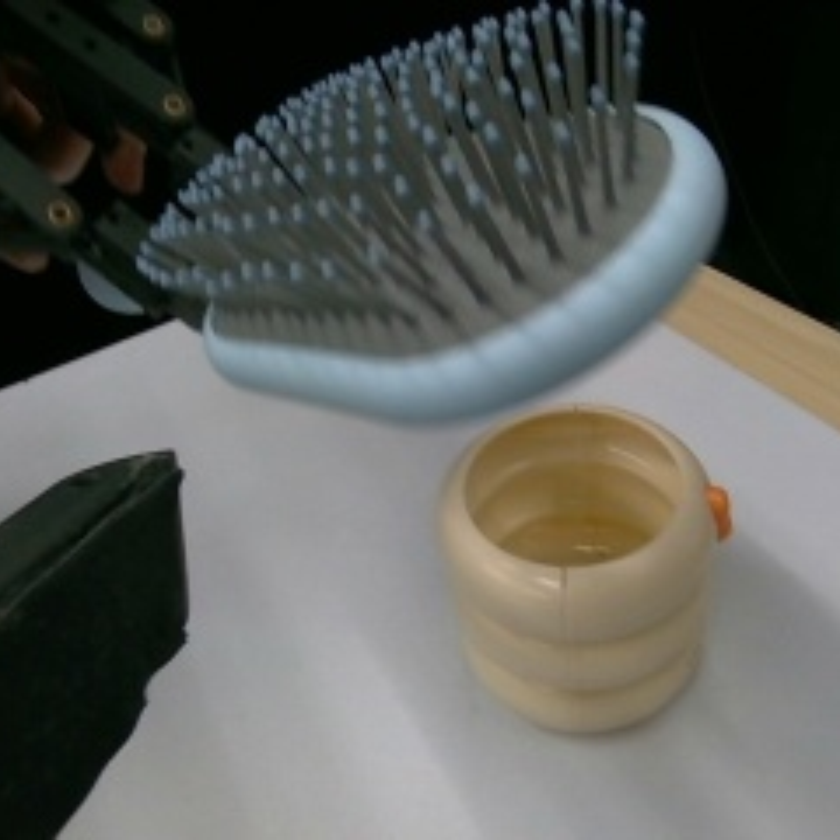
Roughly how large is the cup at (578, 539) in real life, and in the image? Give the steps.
Physical span ≈ 12.5 cm
Edges: (536, 721), (609, 408)
Span in pixels = sqrt((609 - 536)^2 + (721 - 408)^2) = 321 px
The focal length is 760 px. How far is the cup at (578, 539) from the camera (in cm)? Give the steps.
Depth = focal length * physical span / span in pixels = 760 * 12.5 / 321 = 29.6 cm
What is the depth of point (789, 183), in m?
1.41
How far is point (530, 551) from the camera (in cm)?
31.7
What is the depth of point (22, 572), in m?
0.06
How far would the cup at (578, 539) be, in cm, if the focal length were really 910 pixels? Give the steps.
Depth = focal length * physical span / span in pixels = 910 * 12.5 / 321 = 35.4 cm
